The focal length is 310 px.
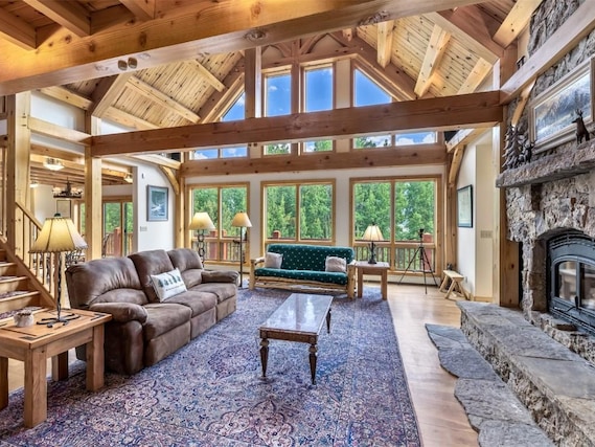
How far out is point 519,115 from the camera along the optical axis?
3363mm

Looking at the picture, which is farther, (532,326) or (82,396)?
(532,326)

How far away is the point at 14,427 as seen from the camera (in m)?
1.87

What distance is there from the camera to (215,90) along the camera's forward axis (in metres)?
7.53

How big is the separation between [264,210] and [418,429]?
589 cm

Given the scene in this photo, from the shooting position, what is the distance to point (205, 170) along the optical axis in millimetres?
7628

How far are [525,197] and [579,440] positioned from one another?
214 cm

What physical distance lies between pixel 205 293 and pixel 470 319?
2987 mm

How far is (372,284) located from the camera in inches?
257

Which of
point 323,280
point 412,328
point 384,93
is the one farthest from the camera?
point 384,93

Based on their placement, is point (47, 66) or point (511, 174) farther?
point (511, 174)

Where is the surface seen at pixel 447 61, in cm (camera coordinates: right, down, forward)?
(222, -242, 471)

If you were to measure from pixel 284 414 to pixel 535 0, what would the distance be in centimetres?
413

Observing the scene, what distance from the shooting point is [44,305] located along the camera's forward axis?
3973mm

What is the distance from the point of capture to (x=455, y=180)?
619 cm

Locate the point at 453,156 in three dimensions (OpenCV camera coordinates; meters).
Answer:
(2.96, -1.28, 6.03)

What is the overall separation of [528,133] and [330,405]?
10.2 feet

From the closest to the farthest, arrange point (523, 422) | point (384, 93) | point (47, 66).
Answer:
point (523, 422)
point (47, 66)
point (384, 93)

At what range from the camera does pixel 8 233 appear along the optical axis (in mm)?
4154

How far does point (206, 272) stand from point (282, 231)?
10.1ft

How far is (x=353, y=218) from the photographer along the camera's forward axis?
6.86 m

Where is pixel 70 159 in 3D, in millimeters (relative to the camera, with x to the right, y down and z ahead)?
(-4018, -1130, 5293)

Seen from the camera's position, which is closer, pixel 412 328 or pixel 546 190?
pixel 546 190
